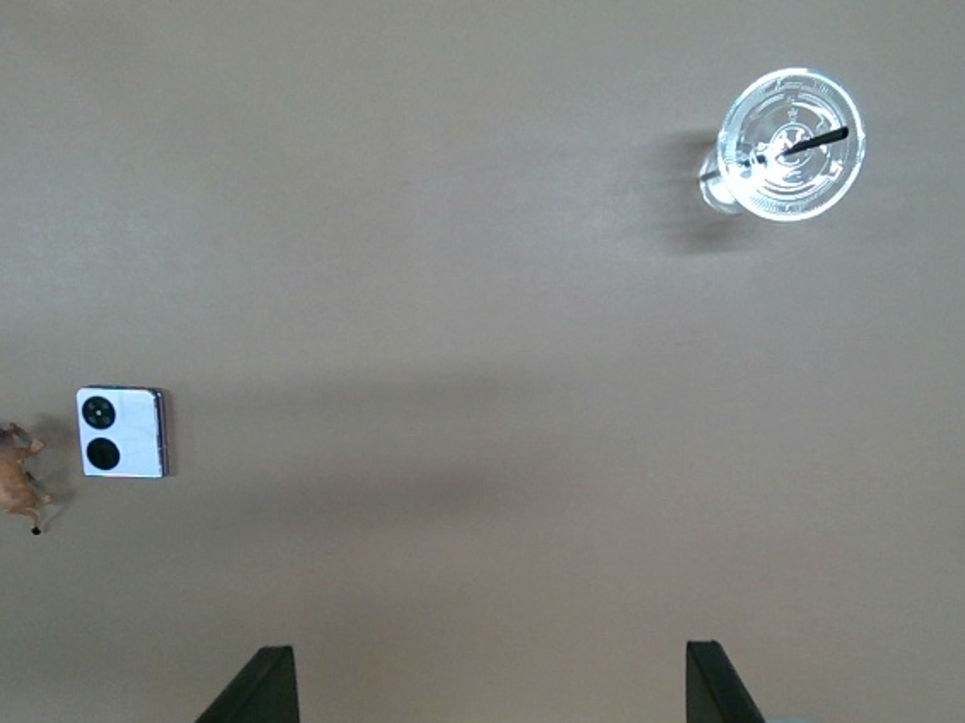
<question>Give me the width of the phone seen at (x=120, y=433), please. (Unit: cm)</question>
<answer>That'd be about 8.0 cm.</answer>
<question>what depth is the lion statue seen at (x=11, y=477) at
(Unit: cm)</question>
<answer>That's 61.2 cm.</answer>
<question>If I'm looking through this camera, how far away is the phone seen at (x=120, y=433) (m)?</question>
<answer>The camera is 0.615 m from the phone seen at (x=120, y=433).</answer>
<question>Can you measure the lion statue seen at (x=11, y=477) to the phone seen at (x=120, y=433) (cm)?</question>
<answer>approx 10.9 cm</answer>
